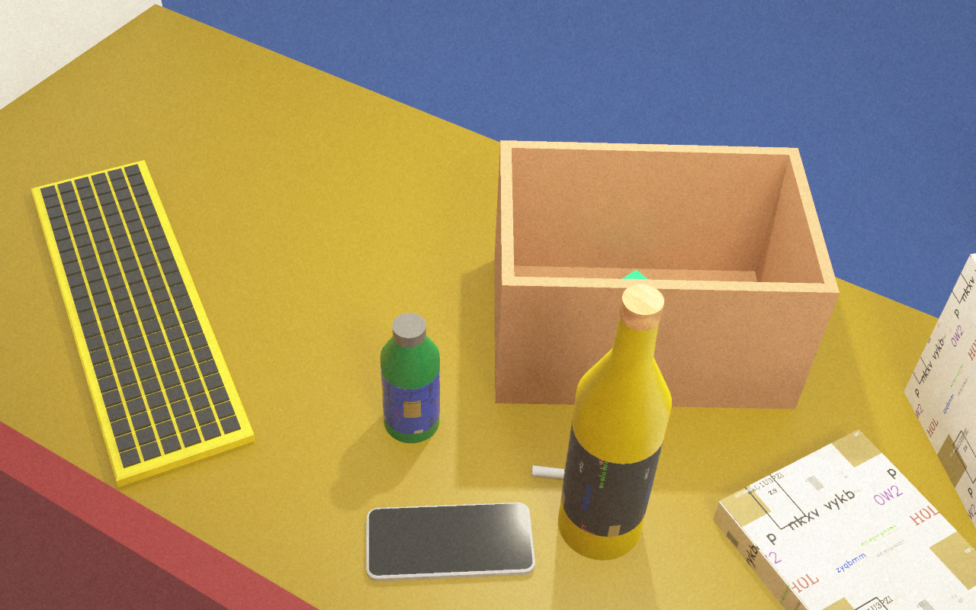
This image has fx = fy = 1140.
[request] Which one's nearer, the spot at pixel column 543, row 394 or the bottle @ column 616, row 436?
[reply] bottle @ column 616, row 436
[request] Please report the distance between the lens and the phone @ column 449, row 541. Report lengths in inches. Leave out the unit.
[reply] 39.8
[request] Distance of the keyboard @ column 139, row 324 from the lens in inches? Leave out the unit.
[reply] 45.9
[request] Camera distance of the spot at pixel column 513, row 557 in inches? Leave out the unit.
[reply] 39.5
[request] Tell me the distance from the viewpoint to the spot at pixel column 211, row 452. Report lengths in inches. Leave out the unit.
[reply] 42.1
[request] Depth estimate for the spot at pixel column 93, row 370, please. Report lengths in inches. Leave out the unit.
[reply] 44.2
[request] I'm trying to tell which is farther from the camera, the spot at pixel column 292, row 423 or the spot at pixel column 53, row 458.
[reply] spot at pixel column 292, row 423
